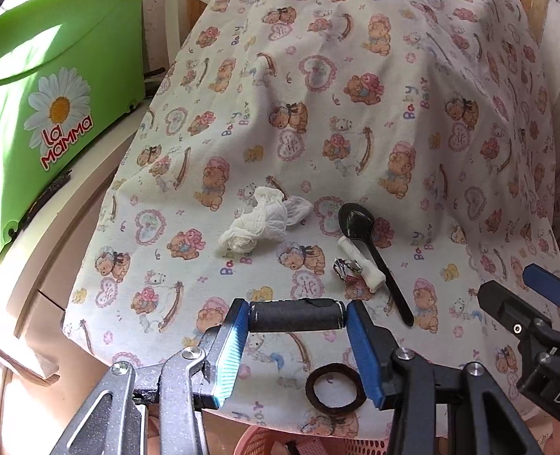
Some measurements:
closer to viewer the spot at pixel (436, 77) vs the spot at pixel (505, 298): The spot at pixel (505, 298).
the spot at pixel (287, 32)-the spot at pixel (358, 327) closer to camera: The spot at pixel (358, 327).
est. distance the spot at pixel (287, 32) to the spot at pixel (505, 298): 0.286 m.
